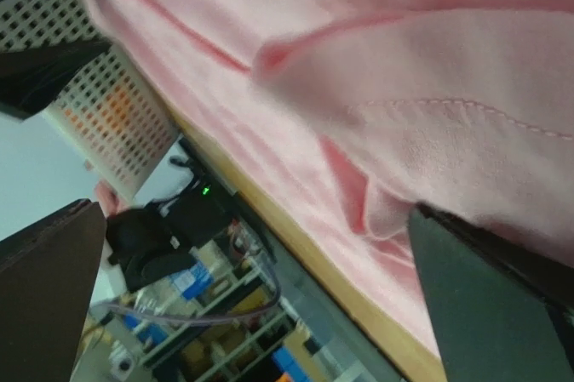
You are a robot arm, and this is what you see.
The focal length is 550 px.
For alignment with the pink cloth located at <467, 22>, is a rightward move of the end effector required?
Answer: yes
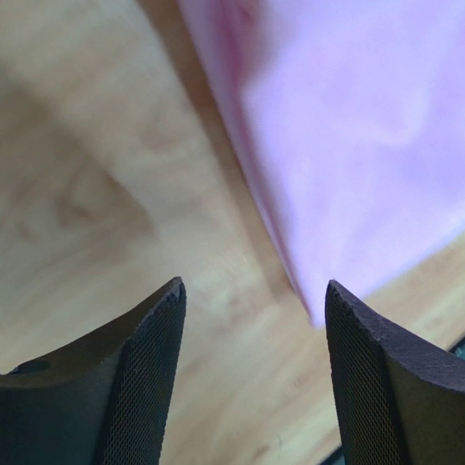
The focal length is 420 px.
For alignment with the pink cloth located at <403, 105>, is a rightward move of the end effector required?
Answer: yes
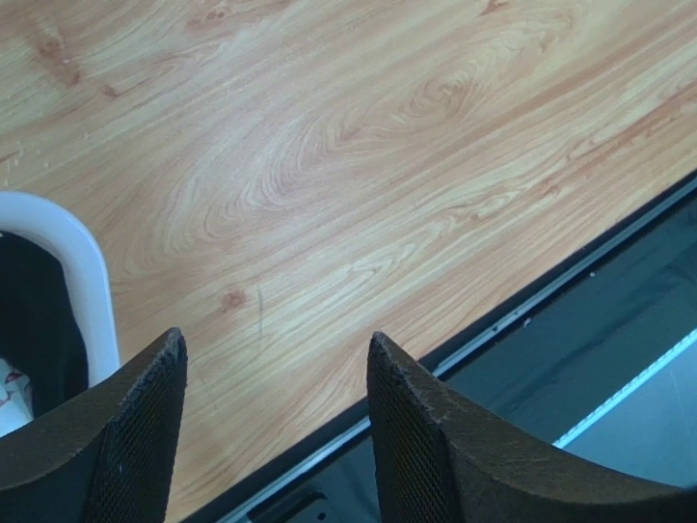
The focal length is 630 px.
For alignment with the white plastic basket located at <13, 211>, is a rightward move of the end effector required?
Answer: no
